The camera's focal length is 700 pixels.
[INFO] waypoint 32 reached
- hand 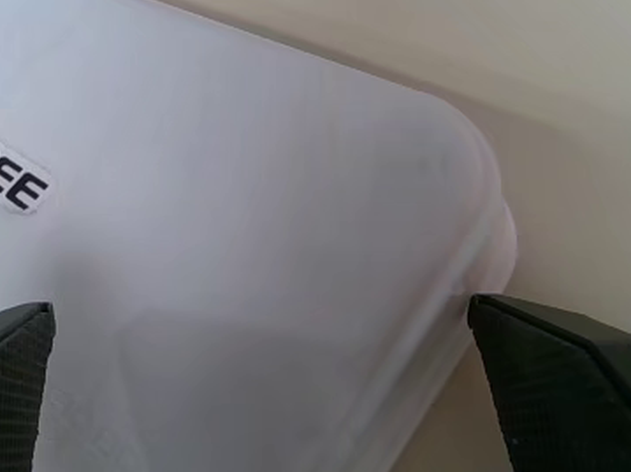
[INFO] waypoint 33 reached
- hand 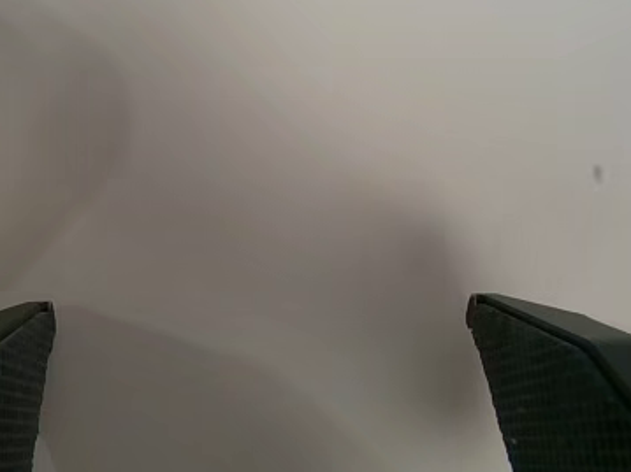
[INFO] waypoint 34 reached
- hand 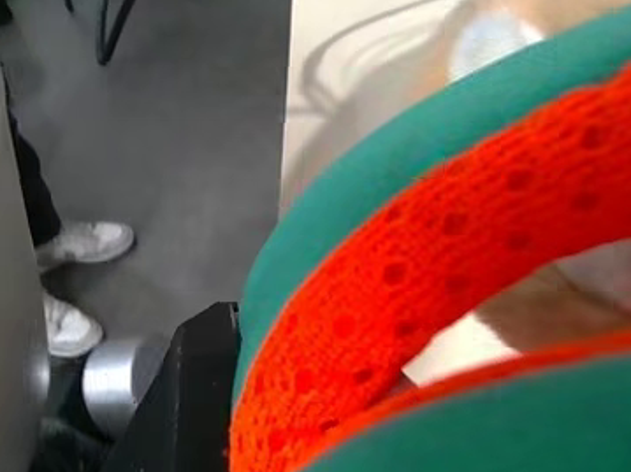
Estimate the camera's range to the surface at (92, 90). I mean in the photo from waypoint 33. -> 4.1 inches.
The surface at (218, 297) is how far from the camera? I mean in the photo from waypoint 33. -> 4.0 inches.
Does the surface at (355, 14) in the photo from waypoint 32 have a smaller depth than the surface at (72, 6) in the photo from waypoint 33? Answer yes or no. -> No.
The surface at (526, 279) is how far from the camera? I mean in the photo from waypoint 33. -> 4.5 inches.
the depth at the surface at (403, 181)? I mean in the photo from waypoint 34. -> 2.5 inches.
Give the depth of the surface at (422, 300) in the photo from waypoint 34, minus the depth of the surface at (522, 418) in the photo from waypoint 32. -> -0.9 inches.
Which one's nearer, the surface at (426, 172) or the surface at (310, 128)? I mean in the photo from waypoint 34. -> The surface at (426, 172).
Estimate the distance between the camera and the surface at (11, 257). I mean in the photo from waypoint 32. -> 4.6 inches.
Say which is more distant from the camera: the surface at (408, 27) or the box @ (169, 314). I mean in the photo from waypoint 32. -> The surface at (408, 27).
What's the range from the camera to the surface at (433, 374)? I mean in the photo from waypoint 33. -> 4.2 inches.
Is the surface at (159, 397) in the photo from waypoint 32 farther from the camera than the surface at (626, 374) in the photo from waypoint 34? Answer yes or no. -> Yes.
